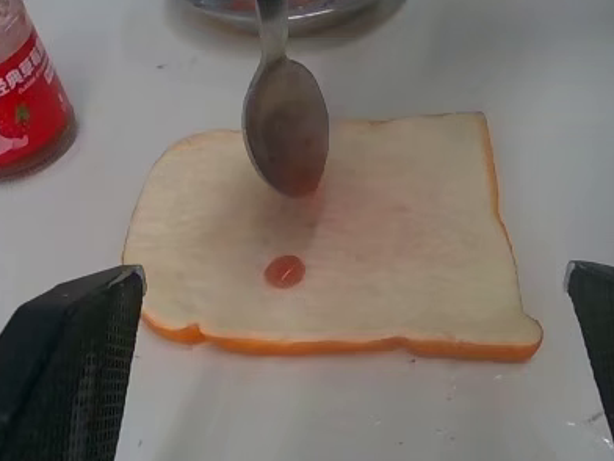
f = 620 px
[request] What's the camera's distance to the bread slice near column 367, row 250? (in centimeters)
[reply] 20.9 centimetres.
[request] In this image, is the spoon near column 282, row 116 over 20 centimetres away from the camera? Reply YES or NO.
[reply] NO.
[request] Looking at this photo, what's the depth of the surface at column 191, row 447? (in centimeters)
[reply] 17.9 centimetres.
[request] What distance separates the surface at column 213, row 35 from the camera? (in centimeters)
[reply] 32.9 centimetres.
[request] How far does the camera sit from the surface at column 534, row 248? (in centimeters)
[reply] 21.4 centimetres.
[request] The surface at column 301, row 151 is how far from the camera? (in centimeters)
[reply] 18.3 centimetres.
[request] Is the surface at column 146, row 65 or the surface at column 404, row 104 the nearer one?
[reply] The surface at column 404, row 104.
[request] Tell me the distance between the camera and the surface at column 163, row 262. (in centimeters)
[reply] 21.1 centimetres.
